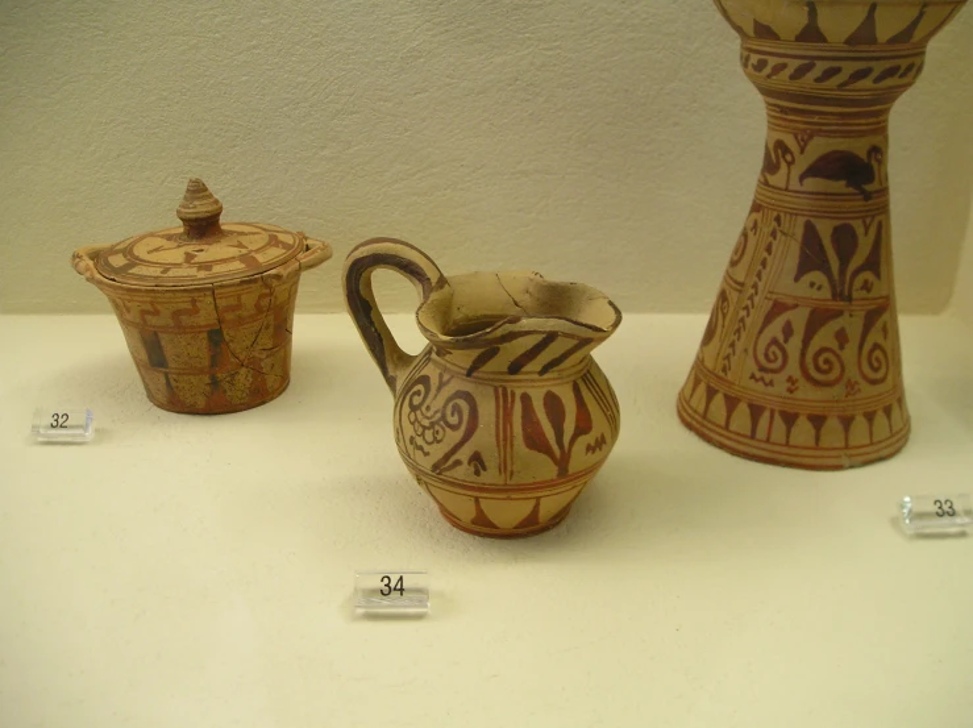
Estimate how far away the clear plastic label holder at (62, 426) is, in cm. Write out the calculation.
Edges: (31, 426), (93, 426)
Actual size ≈ 2.8 cm
Size in the image = 93 - 31 = 62 px
Focal length ≈ 990 px
Distance = focal length · actual size / size in the image = 990 · 2.8 / 62 = 44.7 cm
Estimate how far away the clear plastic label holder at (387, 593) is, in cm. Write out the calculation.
Edges: (353, 594), (430, 593)
Actual size ≈ 2.5 cm
Size in the image = √((430 - 353)² + (594 - 593)²) = 77 px
Distance = focal length · actual size / size in the image = 990 · 2.5 / 77 = 32.1 cm
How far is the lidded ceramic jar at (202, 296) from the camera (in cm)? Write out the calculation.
Edges: (133, 364), (328, 243)
Actual size ≈ 10.4 cm
Size in the image = √((328 - 133)² + (364 - 243)²) = 229 px
Distance = focal length · actual size / size in the image = 990 · 10.4 / 229 = 45.0 cm
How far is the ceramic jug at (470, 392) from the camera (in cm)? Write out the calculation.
Edges: (481, 273), (481, 536)
Actual size ≈ 8.9 cm
Size in the image = 536 - 273 = 263 px
Distance = focal length · actual size / size in the image = 990 · 8.9 / 263 = 33.5 cm
